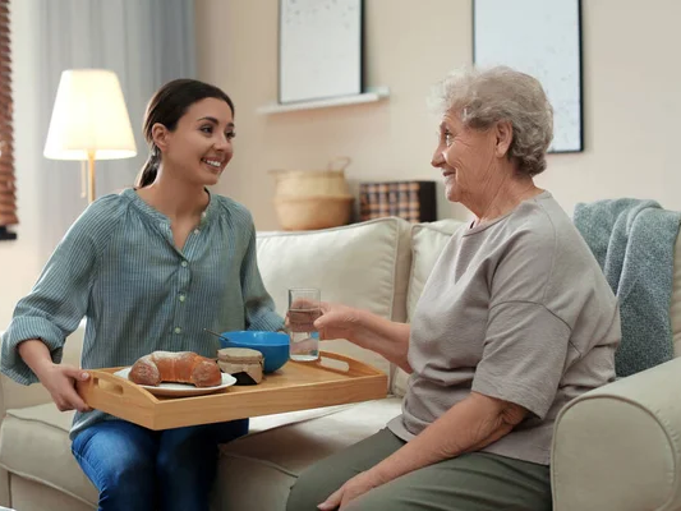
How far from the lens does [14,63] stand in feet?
12.6

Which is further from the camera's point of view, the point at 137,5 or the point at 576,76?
the point at 137,5

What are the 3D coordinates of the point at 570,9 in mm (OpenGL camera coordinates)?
(784, 839, -3063)

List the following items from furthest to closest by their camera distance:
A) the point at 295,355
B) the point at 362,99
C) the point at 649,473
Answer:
the point at 362,99
the point at 295,355
the point at 649,473

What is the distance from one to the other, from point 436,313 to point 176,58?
9.90 feet

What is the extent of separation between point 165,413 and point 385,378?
1.69ft

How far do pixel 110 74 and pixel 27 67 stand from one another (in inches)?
27.2

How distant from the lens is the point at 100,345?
1875 millimetres

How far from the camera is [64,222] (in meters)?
3.90

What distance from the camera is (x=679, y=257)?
6.22 ft

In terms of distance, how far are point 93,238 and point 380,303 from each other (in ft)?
2.70

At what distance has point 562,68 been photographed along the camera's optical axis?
310 centimetres

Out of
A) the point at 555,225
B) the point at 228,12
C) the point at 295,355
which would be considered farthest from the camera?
the point at 228,12

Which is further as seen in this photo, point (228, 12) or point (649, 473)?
point (228, 12)

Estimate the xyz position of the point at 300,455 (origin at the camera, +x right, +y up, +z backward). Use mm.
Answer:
(-80, -406, -1818)

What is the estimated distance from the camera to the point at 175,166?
1.95 metres

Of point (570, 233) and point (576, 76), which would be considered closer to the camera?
point (570, 233)

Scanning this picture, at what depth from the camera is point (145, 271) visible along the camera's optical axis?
6.12 feet

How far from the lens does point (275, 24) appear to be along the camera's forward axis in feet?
13.4

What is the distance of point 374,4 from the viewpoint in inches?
144

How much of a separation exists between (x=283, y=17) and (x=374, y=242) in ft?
6.30

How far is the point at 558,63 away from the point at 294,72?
1.28 m

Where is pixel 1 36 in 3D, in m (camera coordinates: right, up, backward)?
(-1.43, 0.93, -3.78)
